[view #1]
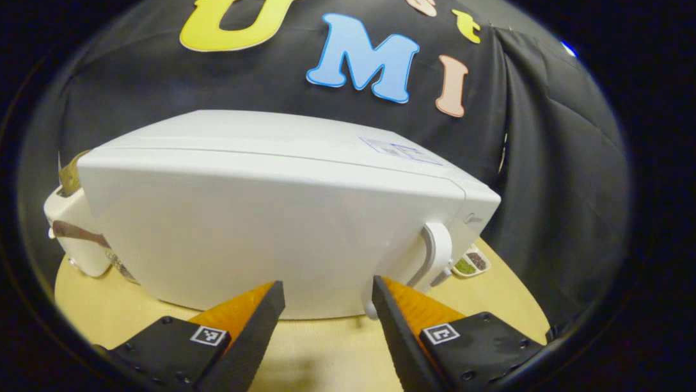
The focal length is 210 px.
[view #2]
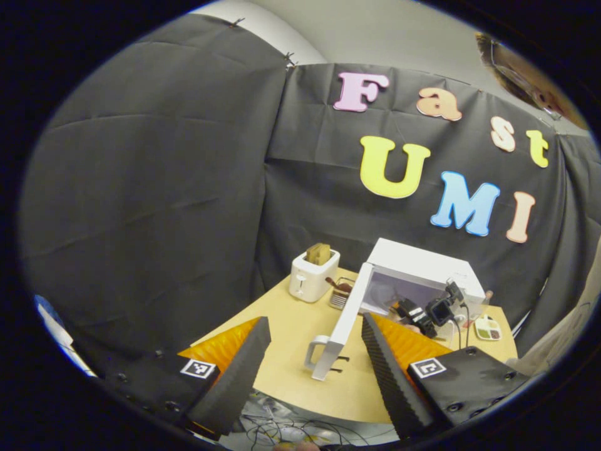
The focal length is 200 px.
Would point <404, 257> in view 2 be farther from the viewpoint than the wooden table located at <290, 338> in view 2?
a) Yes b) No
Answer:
a) Yes
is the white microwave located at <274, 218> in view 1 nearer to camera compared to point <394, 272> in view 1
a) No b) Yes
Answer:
b) Yes
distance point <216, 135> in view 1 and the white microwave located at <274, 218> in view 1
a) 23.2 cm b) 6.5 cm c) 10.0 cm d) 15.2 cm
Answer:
c) 10.0 cm
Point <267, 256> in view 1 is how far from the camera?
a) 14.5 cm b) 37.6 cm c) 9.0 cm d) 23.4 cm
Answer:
a) 14.5 cm
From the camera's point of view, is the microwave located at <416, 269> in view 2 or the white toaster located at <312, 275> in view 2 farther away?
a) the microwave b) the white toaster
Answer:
b) the white toaster
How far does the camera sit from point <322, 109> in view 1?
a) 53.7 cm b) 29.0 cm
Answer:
a) 53.7 cm
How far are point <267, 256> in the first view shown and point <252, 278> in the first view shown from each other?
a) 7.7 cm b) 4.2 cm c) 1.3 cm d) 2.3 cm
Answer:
b) 4.2 cm
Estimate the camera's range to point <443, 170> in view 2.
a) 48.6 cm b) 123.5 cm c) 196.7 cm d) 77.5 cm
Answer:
d) 77.5 cm
